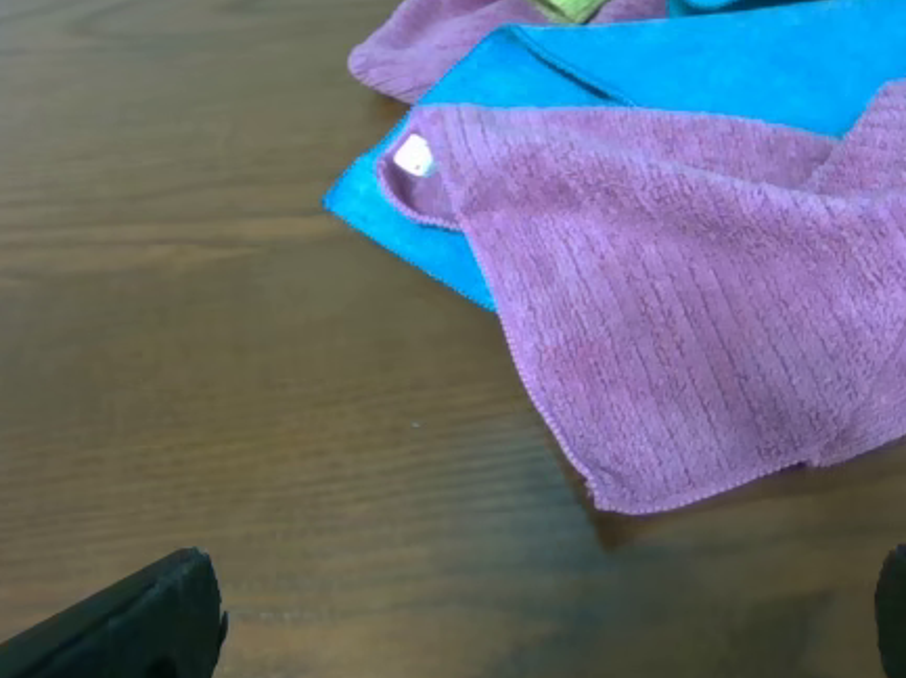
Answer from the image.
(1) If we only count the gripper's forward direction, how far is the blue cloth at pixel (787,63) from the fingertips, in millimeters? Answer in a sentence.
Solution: Along the tool axis, the blue cloth at pixel (787,63) sits beyond the tool tip by 256 mm.
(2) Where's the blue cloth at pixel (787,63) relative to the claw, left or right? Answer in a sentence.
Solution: To line up with the blue cloth at pixel (787,63), the gripper must shift right.
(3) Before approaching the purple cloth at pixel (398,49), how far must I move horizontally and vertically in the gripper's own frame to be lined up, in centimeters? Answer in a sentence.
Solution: It's 7.9 cm to the left and 6.8 cm up in the gripper's frame.
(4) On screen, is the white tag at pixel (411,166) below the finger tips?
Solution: No.
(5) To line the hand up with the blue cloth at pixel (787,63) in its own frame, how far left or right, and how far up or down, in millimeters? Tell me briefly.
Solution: Shift 110 mm to the right and 63 mm up.
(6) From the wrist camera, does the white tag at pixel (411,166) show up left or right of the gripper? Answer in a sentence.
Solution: To grasp the white tag at pixel (411,166), the jaws have to slide left.
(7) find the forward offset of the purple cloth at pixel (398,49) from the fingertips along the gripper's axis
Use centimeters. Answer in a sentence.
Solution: The fingertips would come level with the purple cloth at pixel (398,49) after a forward move of 33.8 cm.
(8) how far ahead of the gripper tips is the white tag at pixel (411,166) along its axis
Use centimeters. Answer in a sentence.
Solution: For the fingertips to be even with the white tag at pixel (411,166), the arm must advance 23.0 cm.
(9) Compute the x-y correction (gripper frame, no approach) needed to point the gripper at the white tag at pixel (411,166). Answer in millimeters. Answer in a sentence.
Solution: Move the gripper 57 mm to the left and 22 mm up.
